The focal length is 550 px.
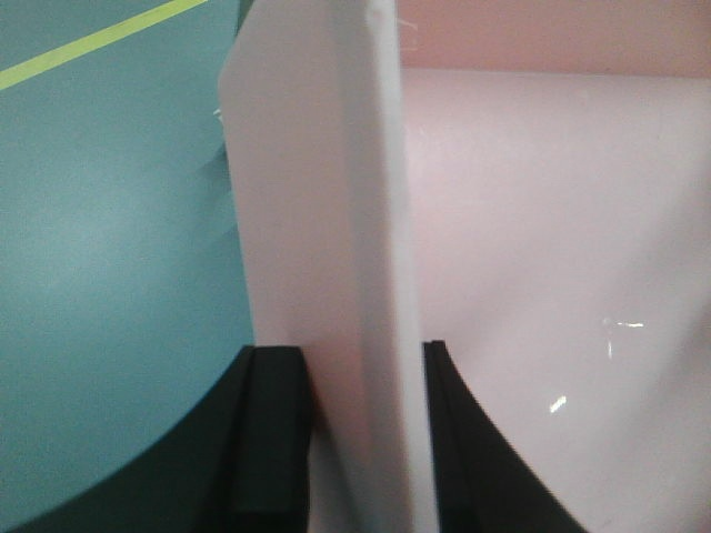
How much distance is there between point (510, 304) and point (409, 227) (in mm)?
162

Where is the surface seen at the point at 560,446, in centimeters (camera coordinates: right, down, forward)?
(8.8, 8.3, 22.6)

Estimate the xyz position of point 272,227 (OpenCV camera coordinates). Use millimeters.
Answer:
(-18, -4, 143)

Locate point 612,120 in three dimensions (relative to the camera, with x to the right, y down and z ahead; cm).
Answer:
(12.1, -5.5, 24.8)

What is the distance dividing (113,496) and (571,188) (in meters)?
0.220

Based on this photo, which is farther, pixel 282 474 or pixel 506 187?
pixel 506 187

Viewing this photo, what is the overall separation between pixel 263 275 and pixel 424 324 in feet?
0.271

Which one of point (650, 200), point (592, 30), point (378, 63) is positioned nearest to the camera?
point (378, 63)

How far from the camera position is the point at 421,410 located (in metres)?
0.079

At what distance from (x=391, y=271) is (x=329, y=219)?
0.088 ft

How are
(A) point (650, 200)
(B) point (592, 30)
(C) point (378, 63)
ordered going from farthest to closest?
1. (A) point (650, 200)
2. (B) point (592, 30)
3. (C) point (378, 63)

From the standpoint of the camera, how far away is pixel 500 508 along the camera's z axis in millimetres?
65

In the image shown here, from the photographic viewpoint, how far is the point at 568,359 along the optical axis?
0.758 ft

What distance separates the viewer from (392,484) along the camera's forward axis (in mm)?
82

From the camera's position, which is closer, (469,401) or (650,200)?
(469,401)

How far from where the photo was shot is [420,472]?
2.98 inches

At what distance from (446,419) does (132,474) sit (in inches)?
1.74

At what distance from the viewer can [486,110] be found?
0.761 ft

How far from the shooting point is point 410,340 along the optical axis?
0.261ft

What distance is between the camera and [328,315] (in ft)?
0.346

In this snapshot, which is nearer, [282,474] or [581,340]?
[282,474]

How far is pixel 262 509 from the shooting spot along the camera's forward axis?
0.073m

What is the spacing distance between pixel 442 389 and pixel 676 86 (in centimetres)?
23.9
